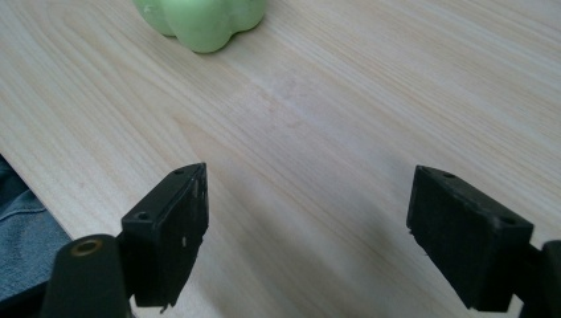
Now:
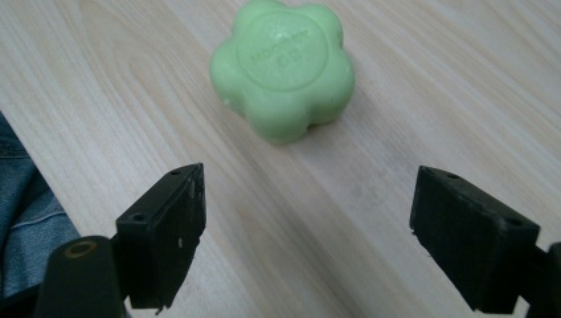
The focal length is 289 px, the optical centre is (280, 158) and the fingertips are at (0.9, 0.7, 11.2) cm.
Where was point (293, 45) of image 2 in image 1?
out of view
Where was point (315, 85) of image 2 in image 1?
out of view
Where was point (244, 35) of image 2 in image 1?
out of view
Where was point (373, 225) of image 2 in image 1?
[313, 109]
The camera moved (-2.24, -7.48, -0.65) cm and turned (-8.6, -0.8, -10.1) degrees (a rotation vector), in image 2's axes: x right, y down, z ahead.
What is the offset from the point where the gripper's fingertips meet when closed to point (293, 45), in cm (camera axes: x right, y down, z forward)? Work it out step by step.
Same point in image 1: out of view, so can't triangulate
Depth ≈ 12.0 cm
Right of the camera = (x − centre x) × depth ÷ focal length = (293 − 280) × 12.0 ÷ 289 = 0.5 cm
Down from the camera = (y − centre y) × depth ÷ focal length = (45 − 158) × 12.0 ÷ 289 = -4.7 cm
Offset = (right, down, depth) − fingertips = (0.5, -4.7, 12.0) − (0.9, 0.7, 11.2) = (-0.4, -5.4, 0.8) cm
Between the fingers? no
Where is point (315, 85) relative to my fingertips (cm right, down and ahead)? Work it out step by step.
Same point in image 1: out of view, so can't triangulate
Depth ≈ 11.8 cm
Right of the camera = (x − centre x) × depth ÷ focal length = (315 − 280) × 11.8 ÷ 289 = 1.4 cm
Down from the camera = (y − centre y) × depth ÷ focal length = (85 − 158) × 11.8 ÷ 289 = -3.0 cm
Offset = (right, down, depth) − fingertips = (1.4, -3.0, 11.8) − (0.9, 0.7, 11.2) = (0.5, -3.7, 0.6) cm
Between the fingers? no
